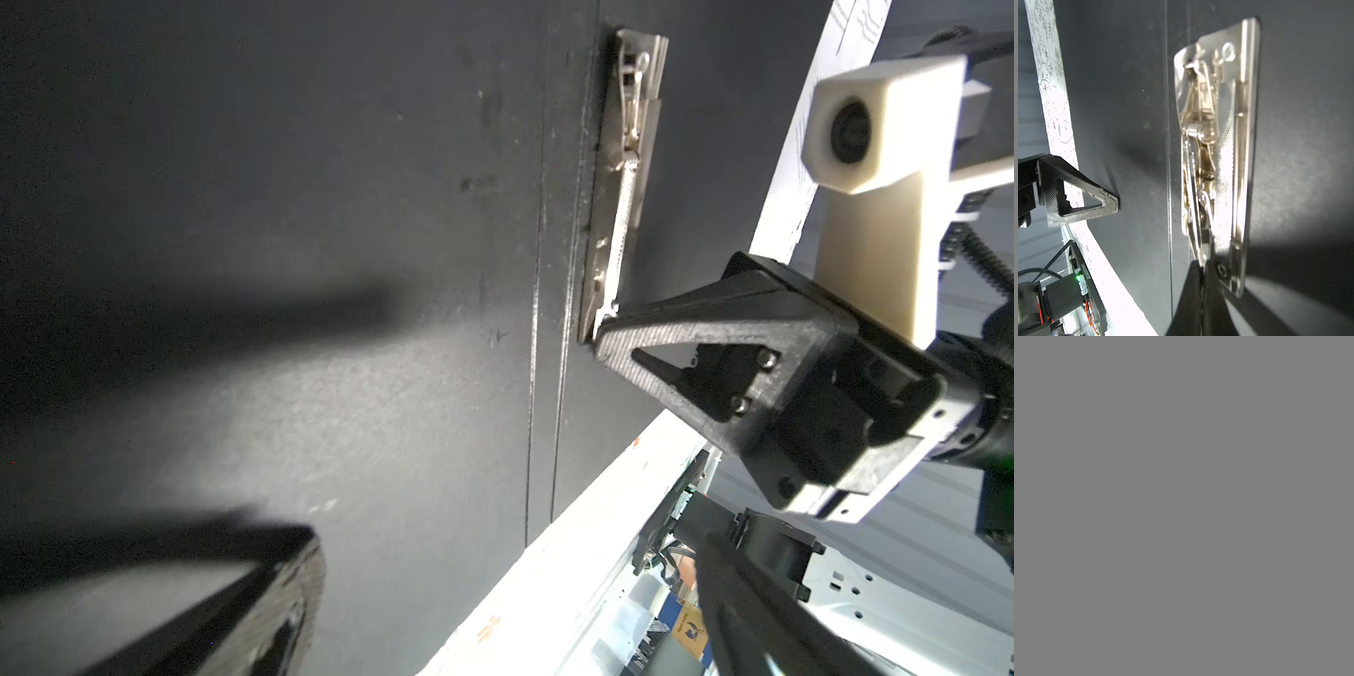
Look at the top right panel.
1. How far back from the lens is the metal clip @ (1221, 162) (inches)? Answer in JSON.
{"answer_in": 3.0}
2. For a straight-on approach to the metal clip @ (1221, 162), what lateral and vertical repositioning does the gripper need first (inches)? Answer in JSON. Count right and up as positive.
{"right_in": 0.3, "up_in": 2.1}
